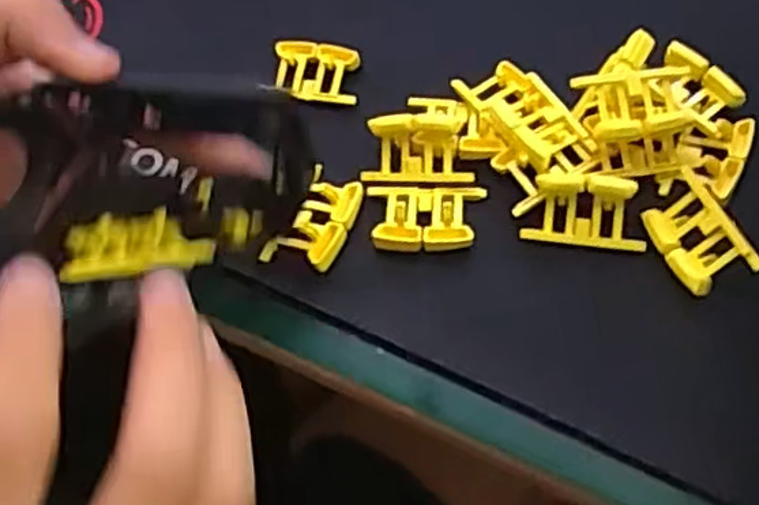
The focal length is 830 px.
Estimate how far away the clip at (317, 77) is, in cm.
35.3
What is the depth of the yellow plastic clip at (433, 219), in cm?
31.1
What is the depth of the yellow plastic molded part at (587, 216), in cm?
30.5
